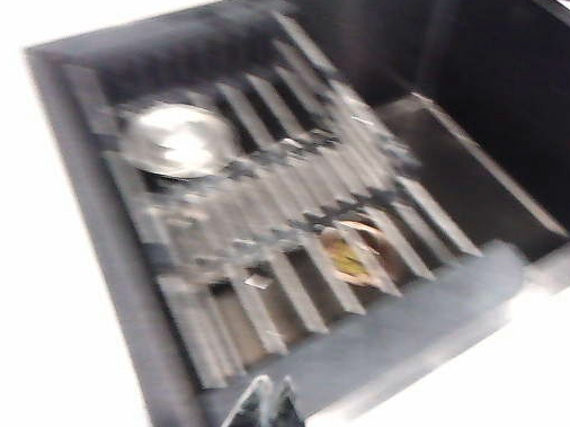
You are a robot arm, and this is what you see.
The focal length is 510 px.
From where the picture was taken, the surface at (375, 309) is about 29.5 cm away.
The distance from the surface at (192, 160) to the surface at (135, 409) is 22.8 cm.
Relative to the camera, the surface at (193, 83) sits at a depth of 51.0 cm.
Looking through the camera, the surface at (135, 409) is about 27.4 cm away.
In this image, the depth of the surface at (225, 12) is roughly 47.2 cm.
